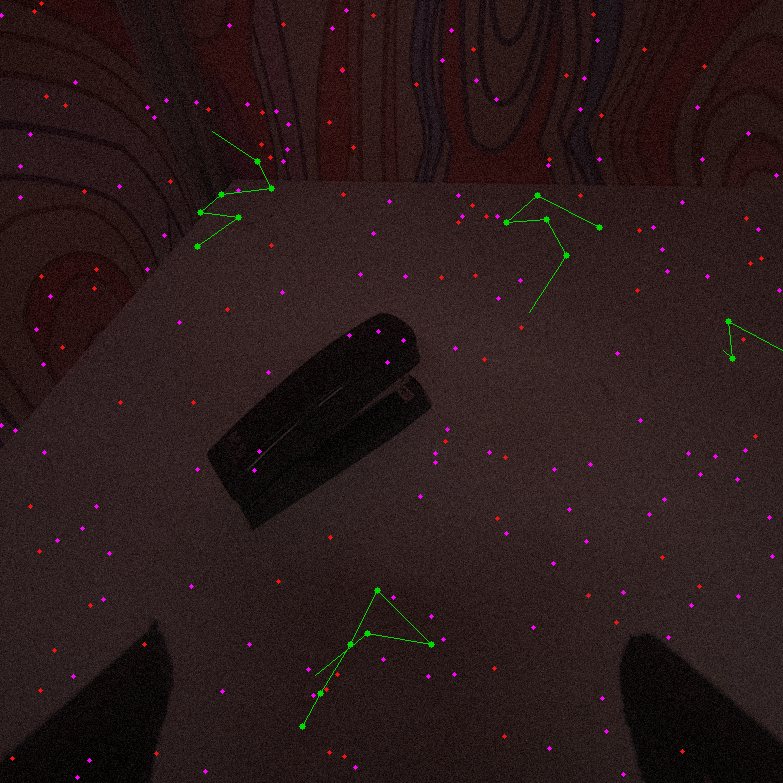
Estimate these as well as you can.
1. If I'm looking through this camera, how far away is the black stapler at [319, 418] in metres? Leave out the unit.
0.188
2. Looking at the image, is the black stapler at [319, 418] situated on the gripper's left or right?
left
